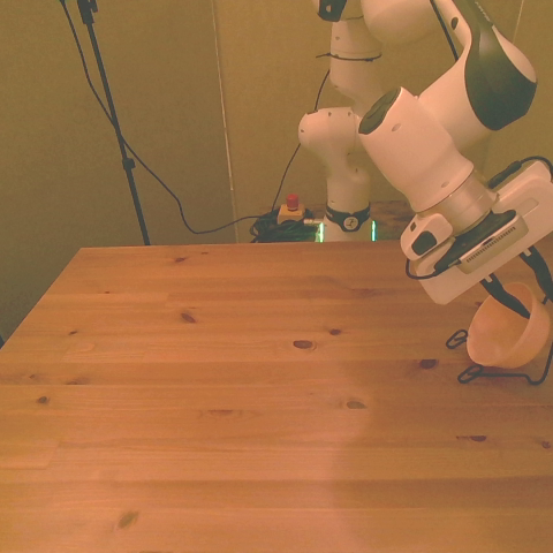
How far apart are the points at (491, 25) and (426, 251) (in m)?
0.278
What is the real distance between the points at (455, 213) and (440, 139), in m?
0.086
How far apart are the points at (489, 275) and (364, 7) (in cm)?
44.6
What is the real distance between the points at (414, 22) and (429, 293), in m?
0.384
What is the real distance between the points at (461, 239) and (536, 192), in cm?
9.7
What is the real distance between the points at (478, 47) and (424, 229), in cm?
21.4
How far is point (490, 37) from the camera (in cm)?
52.6
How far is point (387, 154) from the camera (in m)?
0.531
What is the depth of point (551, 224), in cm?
54.6
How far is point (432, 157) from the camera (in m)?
0.518
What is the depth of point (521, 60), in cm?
51.0
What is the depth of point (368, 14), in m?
0.690
